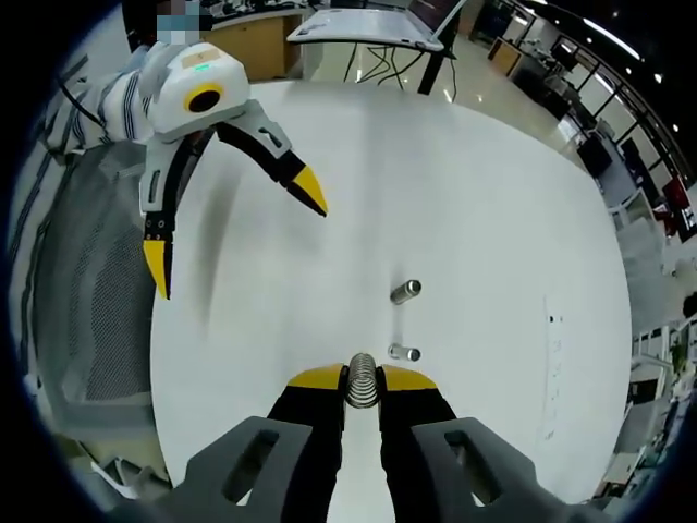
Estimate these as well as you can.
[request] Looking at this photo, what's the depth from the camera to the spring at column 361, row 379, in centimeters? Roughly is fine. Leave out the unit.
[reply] 10
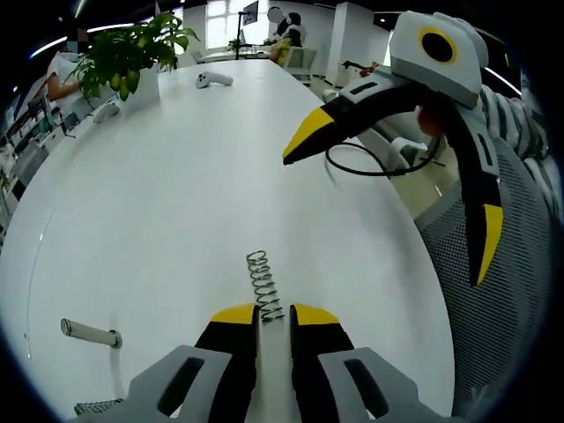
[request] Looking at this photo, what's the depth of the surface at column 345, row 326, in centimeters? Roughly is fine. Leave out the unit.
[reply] 12
